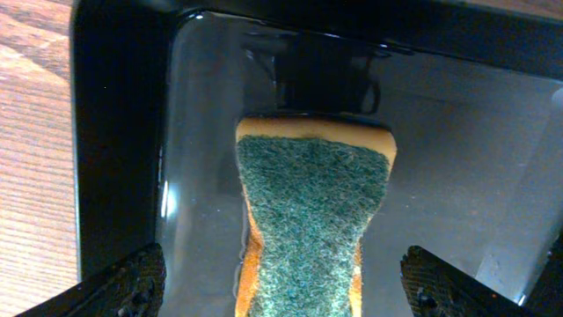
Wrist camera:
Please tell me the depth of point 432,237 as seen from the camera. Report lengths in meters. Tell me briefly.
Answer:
It's roughly 0.127 meters from the lens.
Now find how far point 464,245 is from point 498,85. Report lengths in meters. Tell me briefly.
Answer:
Estimated: 0.069 meters.
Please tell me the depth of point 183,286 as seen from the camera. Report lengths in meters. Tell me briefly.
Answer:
Roughly 0.146 meters from the viewpoint.
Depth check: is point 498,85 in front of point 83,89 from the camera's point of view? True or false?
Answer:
False
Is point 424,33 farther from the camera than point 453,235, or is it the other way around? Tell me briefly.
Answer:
The farther one is point 453,235.
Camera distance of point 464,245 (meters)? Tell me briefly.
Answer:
Depth: 0.127 meters.
